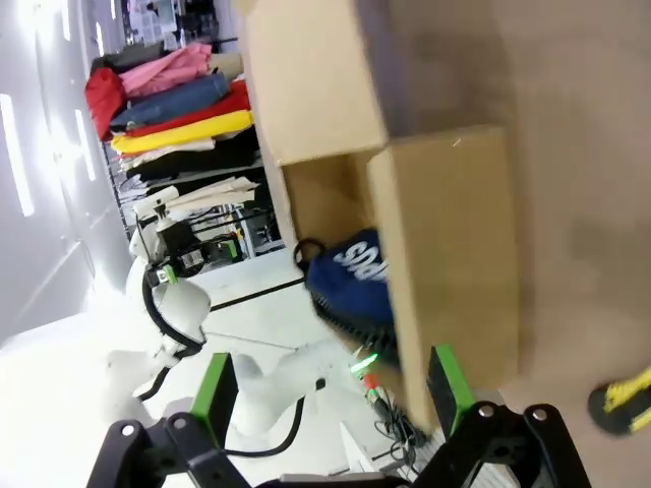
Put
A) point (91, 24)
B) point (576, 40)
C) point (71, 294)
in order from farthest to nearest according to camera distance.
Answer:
point (91, 24)
point (71, 294)
point (576, 40)

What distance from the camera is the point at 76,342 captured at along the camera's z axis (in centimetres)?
157.8

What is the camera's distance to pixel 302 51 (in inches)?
9.39

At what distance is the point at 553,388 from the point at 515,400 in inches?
2.00

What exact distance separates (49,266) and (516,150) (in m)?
3.593

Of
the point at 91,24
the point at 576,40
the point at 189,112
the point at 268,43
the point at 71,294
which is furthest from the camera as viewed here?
the point at 91,24

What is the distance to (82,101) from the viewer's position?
4425mm

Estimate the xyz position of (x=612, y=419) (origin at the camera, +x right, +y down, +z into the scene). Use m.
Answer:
(0.165, 0.096, 0.148)

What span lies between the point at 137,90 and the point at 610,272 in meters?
1.966

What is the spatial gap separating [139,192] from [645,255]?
2.072 metres

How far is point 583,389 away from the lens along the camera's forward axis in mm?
180

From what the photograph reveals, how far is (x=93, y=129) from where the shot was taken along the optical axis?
481.9cm

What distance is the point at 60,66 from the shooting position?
3.511m

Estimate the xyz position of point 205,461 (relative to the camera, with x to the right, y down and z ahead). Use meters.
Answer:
(-0.031, 0.054, 0.080)

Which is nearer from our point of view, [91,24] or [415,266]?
[415,266]

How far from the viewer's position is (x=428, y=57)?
23.5cm

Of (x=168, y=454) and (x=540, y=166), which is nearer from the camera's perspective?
(x=168, y=454)

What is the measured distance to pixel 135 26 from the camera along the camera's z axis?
17.918 ft

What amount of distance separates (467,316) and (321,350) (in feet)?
2.247

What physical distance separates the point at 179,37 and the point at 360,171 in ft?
23.947

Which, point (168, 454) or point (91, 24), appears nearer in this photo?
point (168, 454)

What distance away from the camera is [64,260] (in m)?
3.025

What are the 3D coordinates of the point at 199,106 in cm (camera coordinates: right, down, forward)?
(-59.4, -68.6, 158.7)
